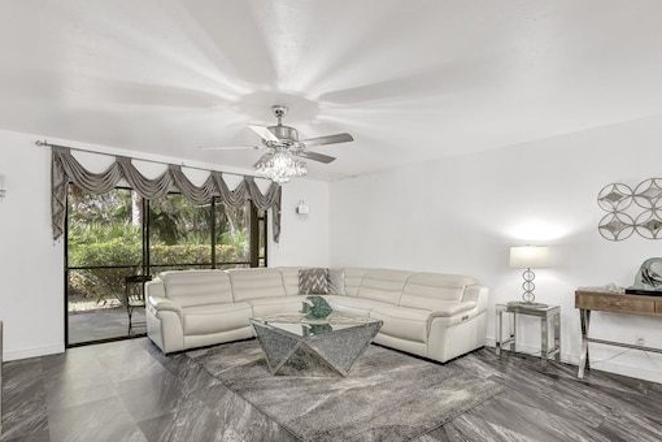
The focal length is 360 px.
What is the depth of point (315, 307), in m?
3.88
